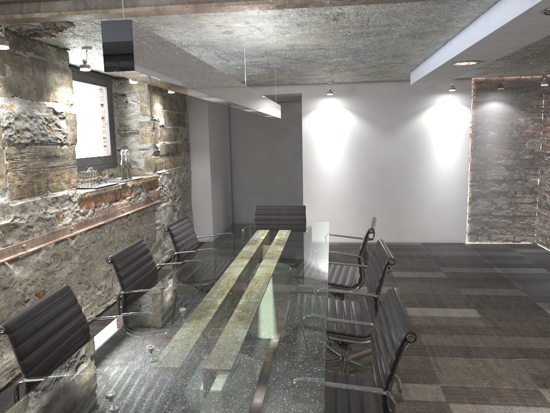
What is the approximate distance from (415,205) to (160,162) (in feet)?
11.1

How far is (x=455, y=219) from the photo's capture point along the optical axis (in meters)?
6.36

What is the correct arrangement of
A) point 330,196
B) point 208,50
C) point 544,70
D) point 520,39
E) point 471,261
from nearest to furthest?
point 520,39 < point 208,50 < point 544,70 < point 471,261 < point 330,196

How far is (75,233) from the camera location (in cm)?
357

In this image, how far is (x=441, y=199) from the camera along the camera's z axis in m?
6.35

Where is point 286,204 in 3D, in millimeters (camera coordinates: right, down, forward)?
(194, -41, 7986)

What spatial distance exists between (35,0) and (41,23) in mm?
563

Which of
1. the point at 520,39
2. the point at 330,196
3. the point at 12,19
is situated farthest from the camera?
the point at 330,196

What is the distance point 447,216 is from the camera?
6369 millimetres

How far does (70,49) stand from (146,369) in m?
2.83

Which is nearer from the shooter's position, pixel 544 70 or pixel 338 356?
pixel 338 356

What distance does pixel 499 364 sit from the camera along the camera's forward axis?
3.05 metres

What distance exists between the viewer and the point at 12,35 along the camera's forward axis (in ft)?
9.76

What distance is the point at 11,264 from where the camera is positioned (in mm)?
2957

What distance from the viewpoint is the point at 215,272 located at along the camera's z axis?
2723 mm

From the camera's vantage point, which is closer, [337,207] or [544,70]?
[544,70]

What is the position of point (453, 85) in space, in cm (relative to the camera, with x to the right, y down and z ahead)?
(221, -150, 590)

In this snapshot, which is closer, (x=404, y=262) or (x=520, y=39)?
(x=520, y=39)

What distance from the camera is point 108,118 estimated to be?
5.02 meters

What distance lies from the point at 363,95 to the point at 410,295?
2960mm

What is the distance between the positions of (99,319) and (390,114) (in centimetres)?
500

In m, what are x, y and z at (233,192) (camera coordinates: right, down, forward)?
(-0.70, -0.24, 8.07)

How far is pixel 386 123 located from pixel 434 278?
7.58ft
